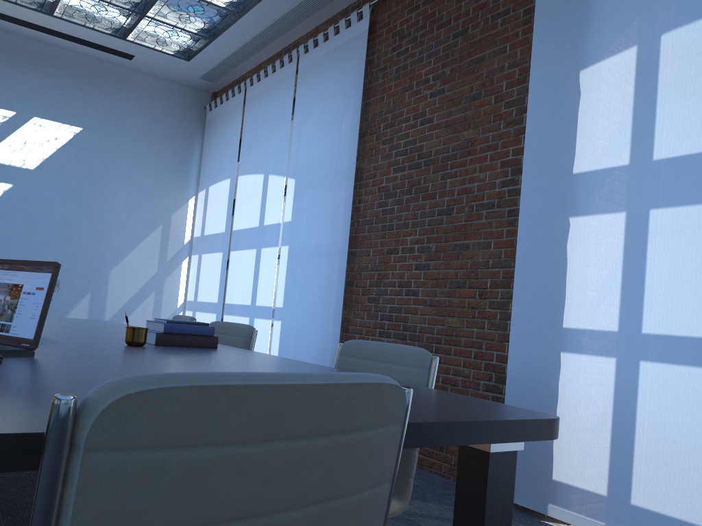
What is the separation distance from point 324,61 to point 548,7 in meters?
2.65

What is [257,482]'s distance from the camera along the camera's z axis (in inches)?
28.5

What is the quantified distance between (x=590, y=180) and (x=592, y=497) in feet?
5.52

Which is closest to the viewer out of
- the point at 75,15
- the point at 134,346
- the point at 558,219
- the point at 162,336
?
the point at 134,346

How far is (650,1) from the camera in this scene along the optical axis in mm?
3154

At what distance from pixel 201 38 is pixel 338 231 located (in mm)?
3182

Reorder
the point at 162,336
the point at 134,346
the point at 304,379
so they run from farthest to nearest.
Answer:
the point at 162,336 > the point at 134,346 > the point at 304,379

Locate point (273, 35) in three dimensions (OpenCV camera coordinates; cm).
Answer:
(-84, -273, 658)

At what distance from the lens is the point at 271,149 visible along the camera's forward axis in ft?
21.7

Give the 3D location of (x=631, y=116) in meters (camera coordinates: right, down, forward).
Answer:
(1.46, -0.89, 3.17)

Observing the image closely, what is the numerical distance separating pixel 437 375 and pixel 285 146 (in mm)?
3236

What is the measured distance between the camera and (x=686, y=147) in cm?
292

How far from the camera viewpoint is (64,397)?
0.58 meters

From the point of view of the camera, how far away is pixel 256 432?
71cm

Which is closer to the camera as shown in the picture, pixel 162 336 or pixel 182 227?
pixel 162 336

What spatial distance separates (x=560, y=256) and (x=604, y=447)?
1.05 metres

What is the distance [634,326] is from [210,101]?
23.1ft

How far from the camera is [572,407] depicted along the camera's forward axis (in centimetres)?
327

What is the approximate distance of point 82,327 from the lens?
3.69m

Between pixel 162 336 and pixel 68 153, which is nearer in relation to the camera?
pixel 162 336

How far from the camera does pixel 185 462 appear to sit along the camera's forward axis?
66cm

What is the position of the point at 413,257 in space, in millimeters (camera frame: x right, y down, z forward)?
(470, -228, 4603)

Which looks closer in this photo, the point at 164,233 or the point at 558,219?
the point at 558,219
